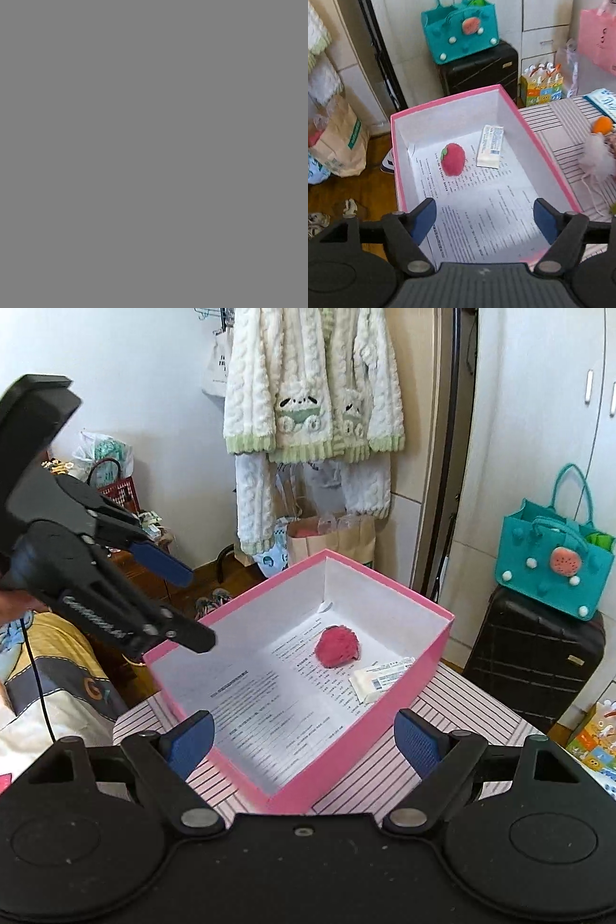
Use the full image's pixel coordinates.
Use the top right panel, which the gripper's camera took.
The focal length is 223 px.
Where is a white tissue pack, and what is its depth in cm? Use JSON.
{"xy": [492, 146], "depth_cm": 41.4}
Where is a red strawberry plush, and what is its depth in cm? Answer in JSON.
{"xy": [453, 158], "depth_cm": 37.6}
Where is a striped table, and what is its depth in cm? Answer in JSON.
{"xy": [558, 121], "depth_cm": 47.8}
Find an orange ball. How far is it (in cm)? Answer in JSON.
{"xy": [602, 124], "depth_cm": 42.9}
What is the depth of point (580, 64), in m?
1.174
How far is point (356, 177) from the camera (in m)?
1.184
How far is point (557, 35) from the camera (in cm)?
115.7
